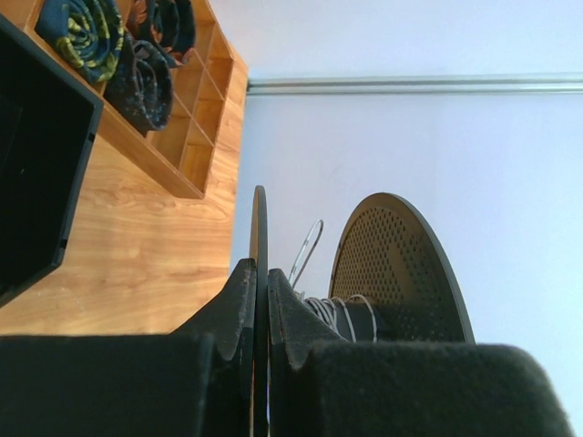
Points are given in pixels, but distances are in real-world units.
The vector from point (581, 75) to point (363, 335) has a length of 87.8 centimetres.
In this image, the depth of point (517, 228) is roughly 81.3 centimetres.
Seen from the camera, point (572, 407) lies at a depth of 76.1 centimetres.
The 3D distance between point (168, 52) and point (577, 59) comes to 74.7 centimetres.
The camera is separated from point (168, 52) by 45.5 centimetres.
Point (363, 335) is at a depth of 18.7 centimetres.
